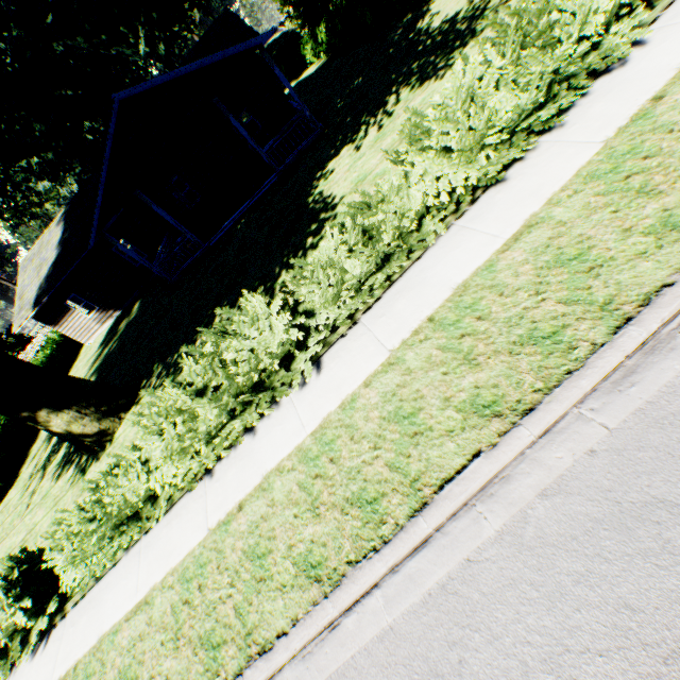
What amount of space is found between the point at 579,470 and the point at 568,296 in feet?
5.98

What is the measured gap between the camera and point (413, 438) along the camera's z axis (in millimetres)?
3969

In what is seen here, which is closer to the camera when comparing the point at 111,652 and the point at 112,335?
the point at 111,652

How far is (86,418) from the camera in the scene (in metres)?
10.2

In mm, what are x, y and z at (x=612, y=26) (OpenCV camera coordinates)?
(4380, -5046, 5465)

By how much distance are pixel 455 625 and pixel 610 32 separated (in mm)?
8195

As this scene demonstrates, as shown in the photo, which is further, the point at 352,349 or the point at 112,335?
the point at 112,335

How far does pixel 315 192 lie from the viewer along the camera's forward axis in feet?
36.3

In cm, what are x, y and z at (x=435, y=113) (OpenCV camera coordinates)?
(163, -388, 582)

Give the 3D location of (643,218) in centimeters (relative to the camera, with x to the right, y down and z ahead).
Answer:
(327, -131, 366)

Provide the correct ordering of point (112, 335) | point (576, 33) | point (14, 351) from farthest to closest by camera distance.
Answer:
point (14, 351) → point (112, 335) → point (576, 33)

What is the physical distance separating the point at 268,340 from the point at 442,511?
370 centimetres

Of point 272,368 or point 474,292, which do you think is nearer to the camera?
point 474,292

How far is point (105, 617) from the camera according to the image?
5801 mm

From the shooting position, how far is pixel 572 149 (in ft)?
16.0

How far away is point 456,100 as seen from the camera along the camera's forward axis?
201 inches

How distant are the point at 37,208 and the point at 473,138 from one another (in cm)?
8266

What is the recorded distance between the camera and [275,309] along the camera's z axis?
565cm

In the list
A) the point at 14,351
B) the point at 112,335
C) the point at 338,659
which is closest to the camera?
the point at 338,659

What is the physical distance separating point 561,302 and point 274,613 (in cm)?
476

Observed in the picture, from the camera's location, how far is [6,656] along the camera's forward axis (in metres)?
6.66

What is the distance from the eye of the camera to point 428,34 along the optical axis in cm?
1262

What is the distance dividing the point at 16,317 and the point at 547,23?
28000 mm
